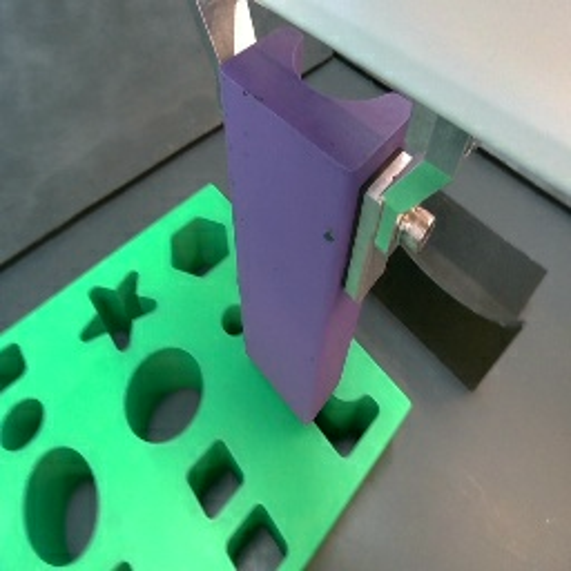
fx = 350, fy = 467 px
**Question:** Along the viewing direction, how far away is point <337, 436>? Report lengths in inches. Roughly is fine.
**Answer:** ~10 inches

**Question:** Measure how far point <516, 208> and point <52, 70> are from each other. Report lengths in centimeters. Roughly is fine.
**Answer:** ~50 centimeters

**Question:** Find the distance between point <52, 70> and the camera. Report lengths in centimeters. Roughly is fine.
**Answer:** ~35 centimeters

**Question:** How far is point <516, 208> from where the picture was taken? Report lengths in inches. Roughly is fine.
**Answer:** ~15 inches

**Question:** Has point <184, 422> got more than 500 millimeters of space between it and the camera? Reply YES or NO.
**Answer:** NO

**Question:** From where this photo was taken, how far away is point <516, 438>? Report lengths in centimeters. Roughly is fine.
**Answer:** ~27 centimeters

